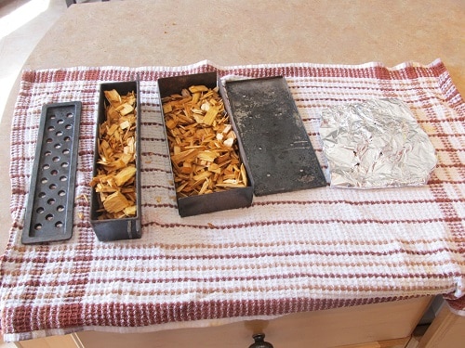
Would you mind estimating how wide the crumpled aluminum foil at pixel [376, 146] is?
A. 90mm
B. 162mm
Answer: B. 162mm
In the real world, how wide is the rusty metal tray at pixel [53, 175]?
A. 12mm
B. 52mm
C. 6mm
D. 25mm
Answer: B. 52mm
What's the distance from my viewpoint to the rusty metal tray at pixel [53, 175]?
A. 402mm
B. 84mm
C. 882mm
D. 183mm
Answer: C. 882mm
